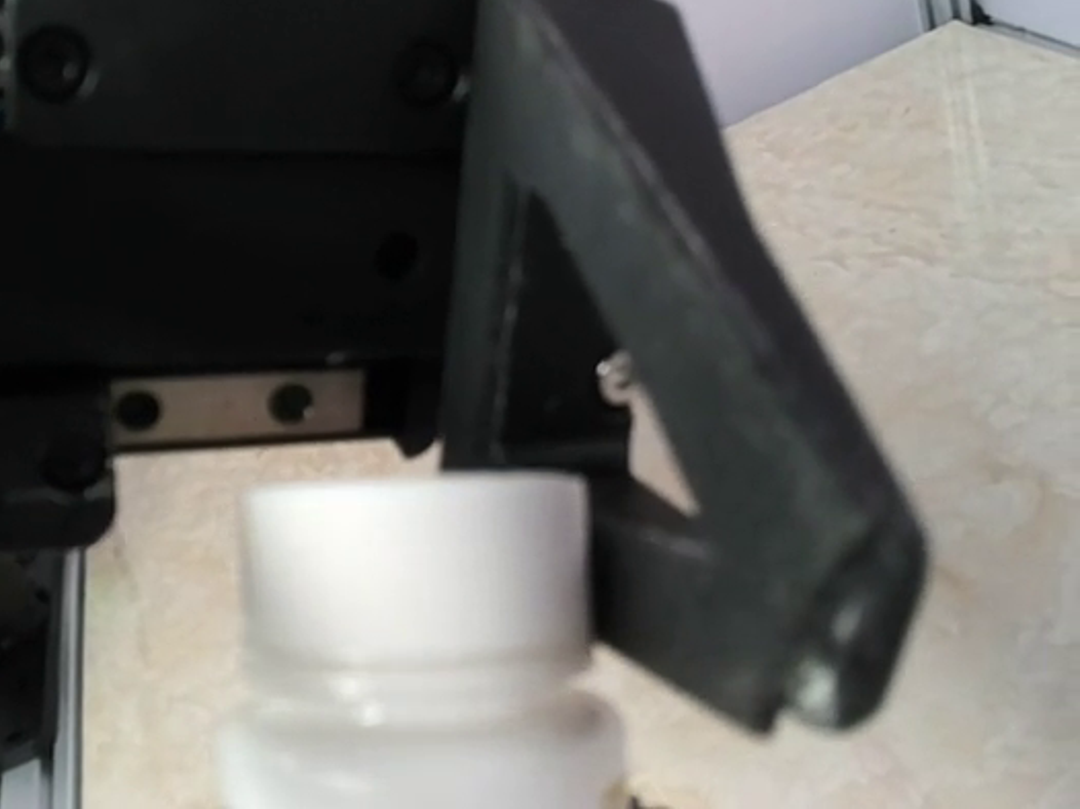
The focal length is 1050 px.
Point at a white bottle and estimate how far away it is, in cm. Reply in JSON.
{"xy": [413, 645], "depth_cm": 7.1}
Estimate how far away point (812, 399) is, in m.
0.06
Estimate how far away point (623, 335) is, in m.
0.08
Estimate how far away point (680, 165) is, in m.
0.08
